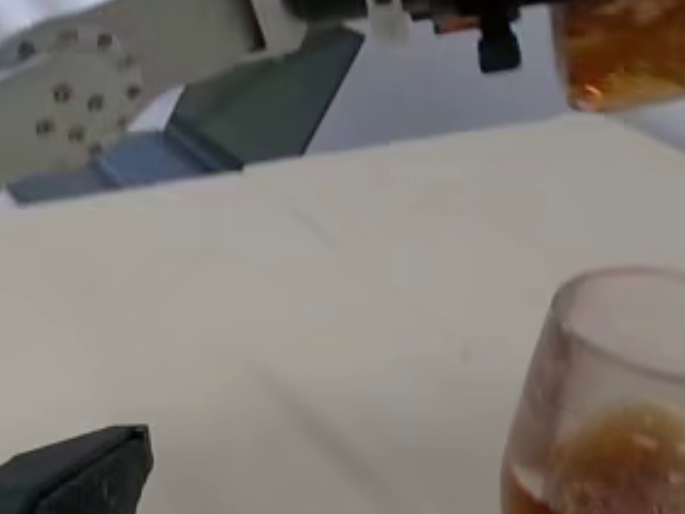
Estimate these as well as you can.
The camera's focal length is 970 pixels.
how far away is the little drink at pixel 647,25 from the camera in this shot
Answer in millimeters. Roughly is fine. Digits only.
297
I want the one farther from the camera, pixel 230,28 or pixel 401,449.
pixel 401,449
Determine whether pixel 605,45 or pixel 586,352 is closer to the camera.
pixel 586,352
